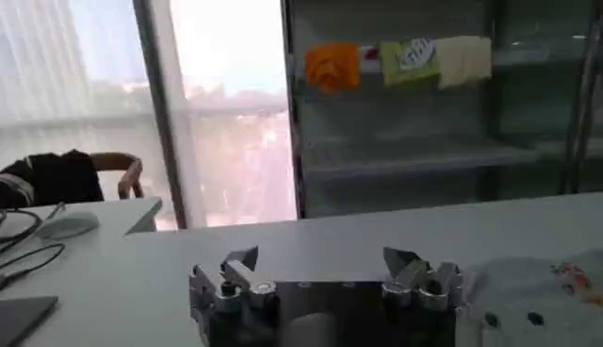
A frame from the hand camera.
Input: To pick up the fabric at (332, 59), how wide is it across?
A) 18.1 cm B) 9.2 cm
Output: A
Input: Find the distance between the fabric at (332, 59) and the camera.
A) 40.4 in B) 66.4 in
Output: A
